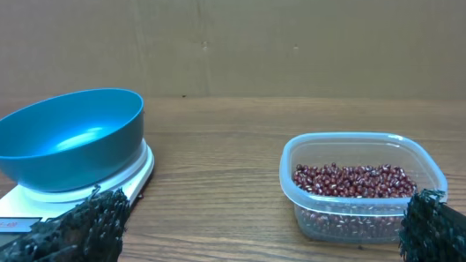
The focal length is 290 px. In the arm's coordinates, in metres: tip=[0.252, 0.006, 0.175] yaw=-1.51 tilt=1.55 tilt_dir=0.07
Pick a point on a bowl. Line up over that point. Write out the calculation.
Bowl: pixel (64, 159)
Going straight down, the gripper lands: below the image
Gap right in the image ≈ -0.208 m
Gap up in the image ≈ 0.159 m
Image right, in the arm's axes = (cos(yaw), sin(yaw)) = (cos(-1.51), sin(-1.51)) = (0.061, -0.998)
Image up, in the arm's axes = (-sin(yaw), cos(yaw)) = (0.998, 0.061)
Move = gap right · image right + gap up · image up = -0.208 · (0.061, -0.998) + 0.159 · (0.998, 0.061) = (0.146, 0.217) m
New position = tip + move = (0.252, 0.006) + (0.146, 0.217) = (0.398, 0.223) m
Distance to move = √(0.146² + 0.217²) = 0.262 m
Already lined up (within 0.02 m)? 0.262 ≥ 0.02, so no
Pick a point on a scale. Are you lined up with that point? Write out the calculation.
Scale: pixel (27, 205)
Going straight down, the gripper lands: below the image
Gap right in the image ≈ -0.277 m
Gap up in the image ≈ 0.165 m
Image right, in the arm's axes = (cos(yaw), sin(yaw)) = (cos(-1.51), sin(-1.51)) = (0.061, -0.998)
Image up, in the arm's axes = (-sin(yaw), cos(yaw)) = (0.998, 0.061)
Move = gap right · image right + gap up · image up = -0.277 · (0.061, -0.998) + 0.165 · (0.998, 0.061) = (0.148, 0.287) m
New position = tip + move = (0.252, 0.006) + (0.148, 0.287) = (0.400, 0.293) m
Distance to move = √(0.148² + 0.287²) = 0.323 m
Lined up (within 0.02 m)? 0.323 ≥ 0.02, so no
